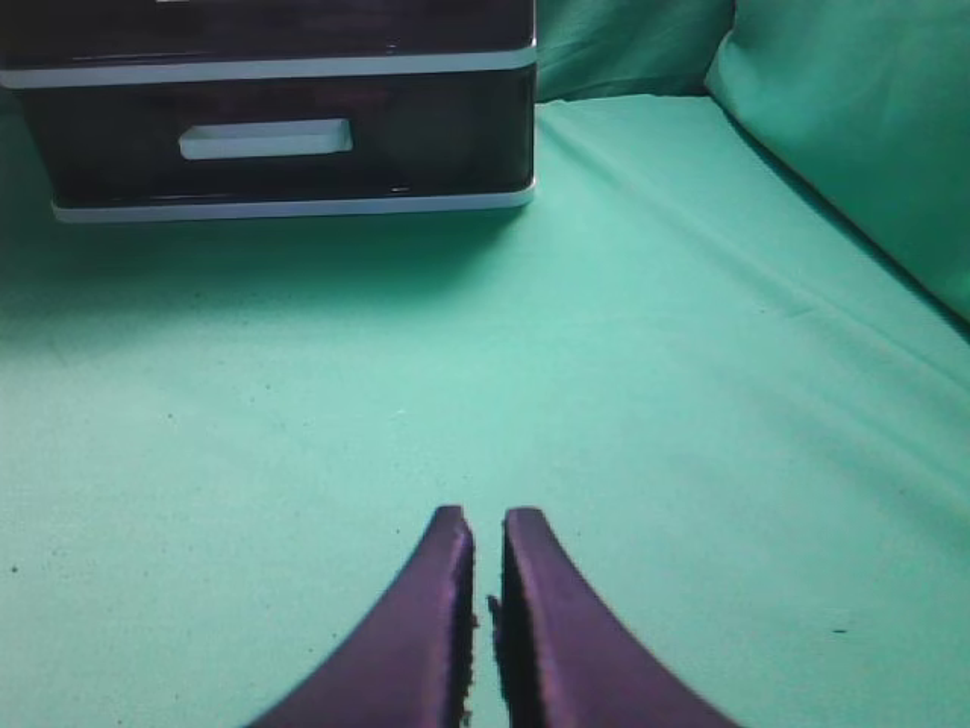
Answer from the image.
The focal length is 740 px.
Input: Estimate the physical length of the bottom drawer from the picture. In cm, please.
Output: about 31.3 cm
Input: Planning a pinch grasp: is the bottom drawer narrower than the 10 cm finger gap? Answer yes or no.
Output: yes
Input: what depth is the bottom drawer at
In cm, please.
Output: about 43.9 cm
